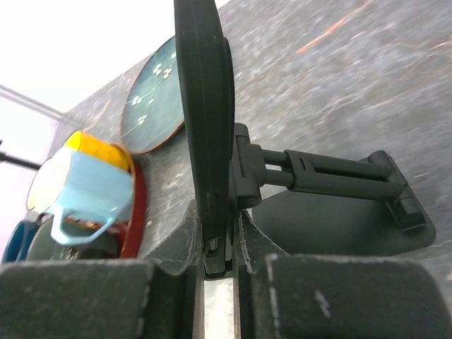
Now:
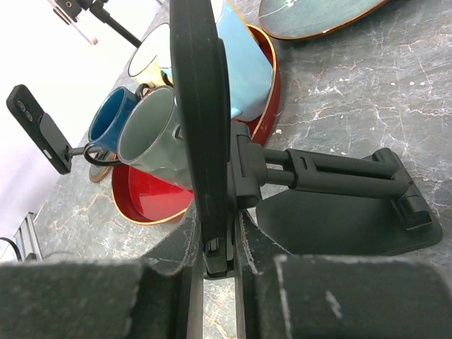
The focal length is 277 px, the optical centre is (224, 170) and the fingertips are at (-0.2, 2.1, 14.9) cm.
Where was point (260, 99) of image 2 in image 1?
[126, 206]
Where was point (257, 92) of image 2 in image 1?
[121, 203]
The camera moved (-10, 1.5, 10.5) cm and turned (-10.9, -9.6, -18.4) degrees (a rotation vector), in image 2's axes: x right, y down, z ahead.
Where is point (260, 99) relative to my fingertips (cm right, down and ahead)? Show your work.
In image 1: (126, 206)
Lens distortion: small
With the camera's turn undone = (126, 206) rotated by (10.9, 9.6, 18.4) degrees = (177, 129)
Disparity in x = 177 - 260 = -83 px
Pixels from centre = 177 - 224 = -47 px
Depth = (focal length * move right - pixels from centre * move ahead) / disparity = (277 * (-10) - (-47) * 10.5) / (-83) = (-2770 - (-493.5)) / (-83) = -2276.5 / (-83) = 27.4 cm
Right of the camera = (x - centre x) * depth / focal length = (260 - 224) * 27.4 / 277 = 3.6 cm
Down from the camera = (y - centre y) * depth / focal length = (99 - 170) * 27.4 / 277 = -7.0 cm
Offset = (right, down, depth) - fingertips = (3.6, -7.0, 27.4) - (-0.2, 2.1, 14.9) = (3.8, -9.1, 12.5) cm
Would closing now pinch that exact spot? no
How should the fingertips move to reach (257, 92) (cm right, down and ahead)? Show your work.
In image 1: (121, 203)
Lens distortion: small
With the camera's turn undone = (121, 203) rotated by (10.9, 9.6, 18.4) degrees = (174, 125)
Disparity in x = 174 - 257 = -83 px
Pixels from centre = 174 - 224 = -50 px
Depth = (focal length * move right - pixels from centre * move ahead) / disparity = (277 * (-10) - (-50) * 10.5) / (-83) = (-2770 - (-525)) / (-83) = -2245 / (-83) = 27.0 cm
Right of the camera = (x - centre x) * depth / focal length = (257 - 224) * 27.0 / 277 = 3.2 cm
Down from the camera = (y - centre y) * depth / focal length = (92 - 170) * 27.0 / 277 = -7.6 cm
Offset = (right, down, depth) - fingertips = (3.2, -7.6, 27.0) - (-0.2, 2.1, 14.9) = (3.4, -9.7, 12.1) cm
Would closing now pinch that exact spot? no
